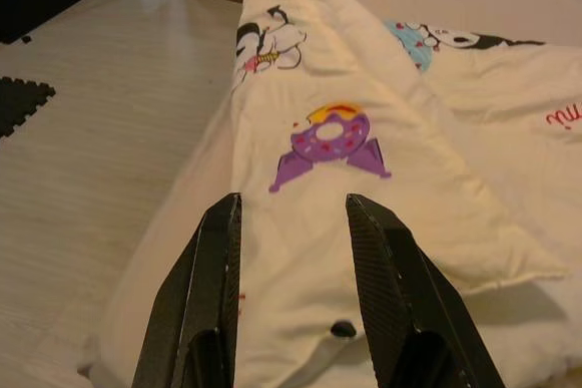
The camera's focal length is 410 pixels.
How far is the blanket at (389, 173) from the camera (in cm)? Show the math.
Actual span ≈ 33.6 cm
Edge pixels: (232, 177), (527, 171)
Apparent span = √((527 − 232)² + (177 − 171)²) = 295 px
Distance from the camera = focal length × actual span ÷ apparent span = 410 × 33.6 ÷ 295 = 46.7 cm
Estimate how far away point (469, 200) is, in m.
0.328
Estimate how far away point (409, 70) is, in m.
0.526
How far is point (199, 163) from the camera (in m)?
0.562
